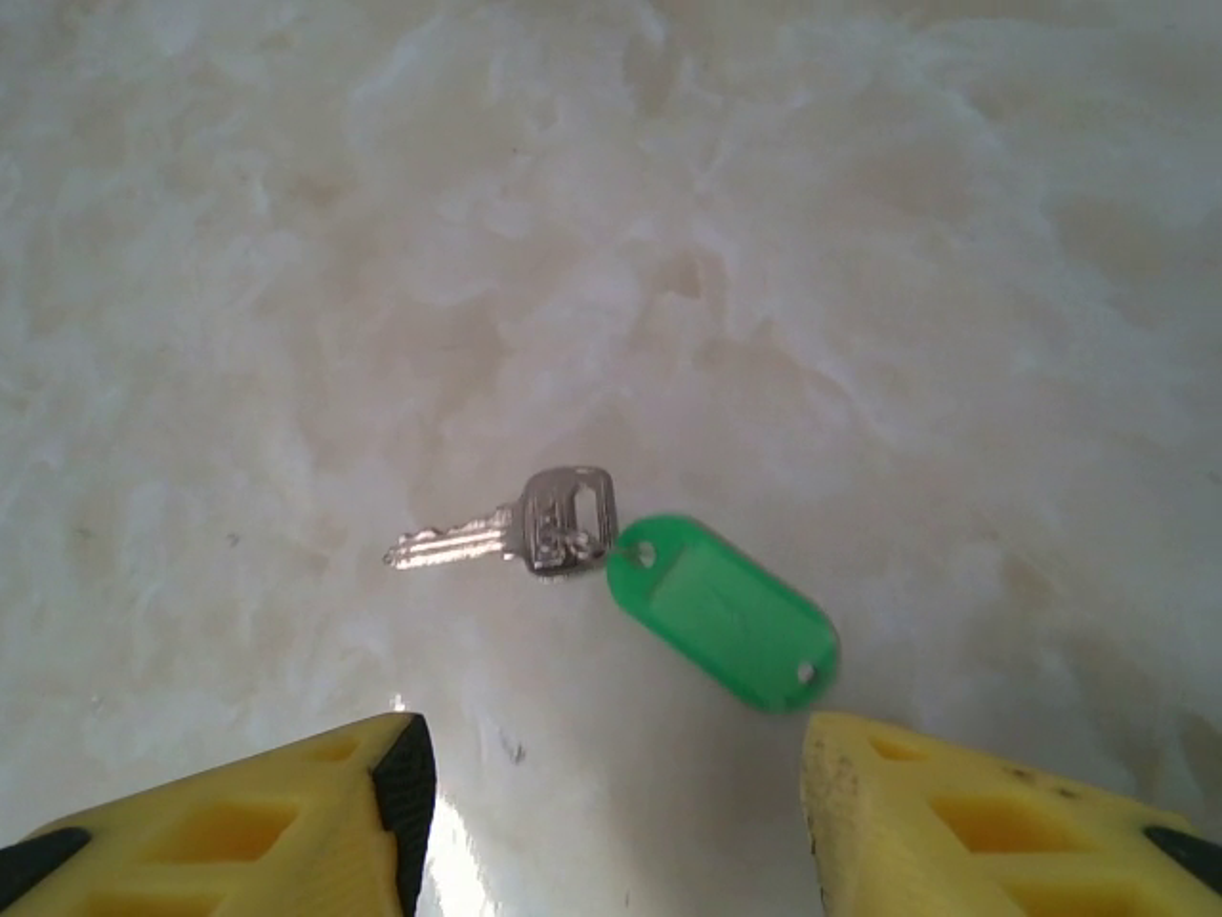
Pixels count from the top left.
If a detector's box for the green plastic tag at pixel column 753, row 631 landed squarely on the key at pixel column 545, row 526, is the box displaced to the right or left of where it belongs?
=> left
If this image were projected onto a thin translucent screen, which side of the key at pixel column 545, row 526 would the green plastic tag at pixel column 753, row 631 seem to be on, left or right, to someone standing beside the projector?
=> right
